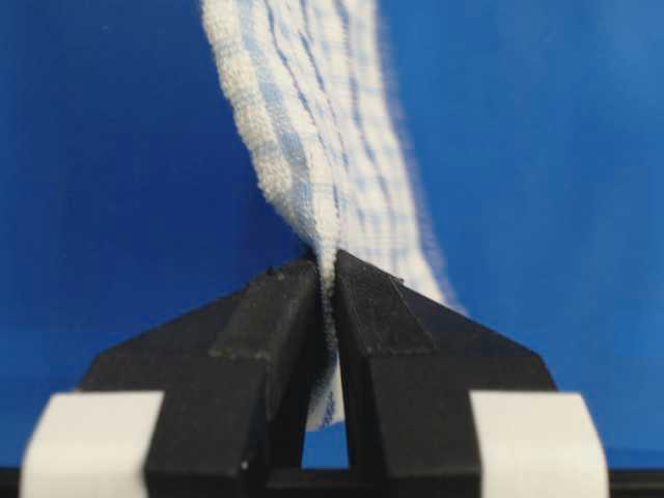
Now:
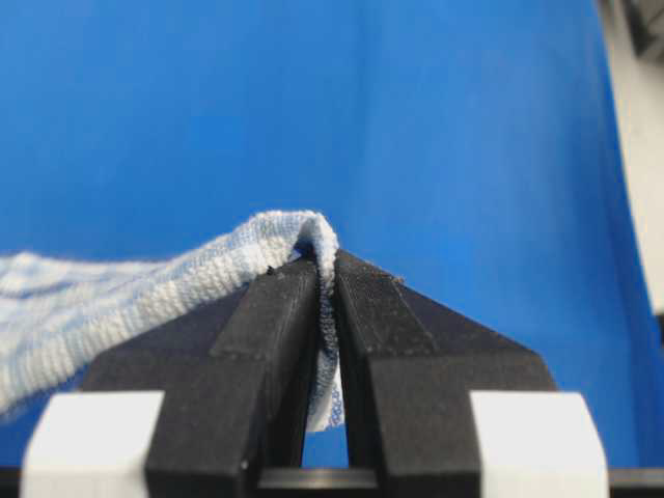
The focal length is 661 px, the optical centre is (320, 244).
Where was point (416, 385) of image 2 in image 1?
on the gripper
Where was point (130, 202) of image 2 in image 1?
out of view
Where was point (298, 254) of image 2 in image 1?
moved
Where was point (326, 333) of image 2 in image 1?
moved
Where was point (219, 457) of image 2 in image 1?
on the gripper
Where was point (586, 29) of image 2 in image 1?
out of view
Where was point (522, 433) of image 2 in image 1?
on the gripper
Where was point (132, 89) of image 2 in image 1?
out of view
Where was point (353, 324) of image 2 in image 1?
on the gripper
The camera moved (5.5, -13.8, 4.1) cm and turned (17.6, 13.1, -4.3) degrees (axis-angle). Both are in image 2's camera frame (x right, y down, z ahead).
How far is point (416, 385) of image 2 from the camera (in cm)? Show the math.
Same point in image 1: it moves with the camera, so can't triangulate
Estimated depth ≈ 8.8 cm
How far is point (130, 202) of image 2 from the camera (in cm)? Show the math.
Same point in image 1: out of view, so can't triangulate
Estimated depth ≈ 31.5 cm
